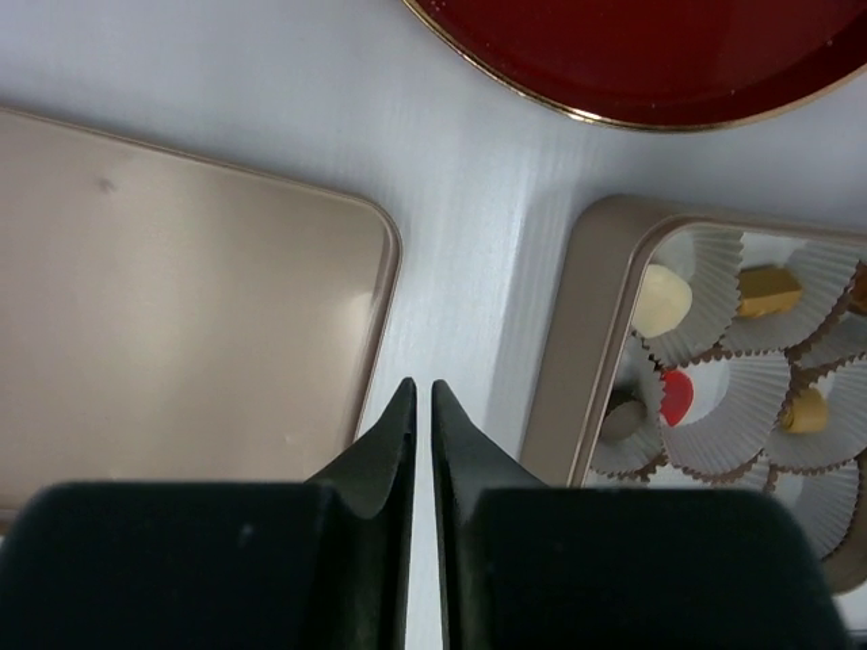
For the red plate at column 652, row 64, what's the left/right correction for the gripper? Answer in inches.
For the red plate at column 652, row 64: 3.7 in right.
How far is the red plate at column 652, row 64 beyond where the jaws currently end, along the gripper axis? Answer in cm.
14.0 cm or so.
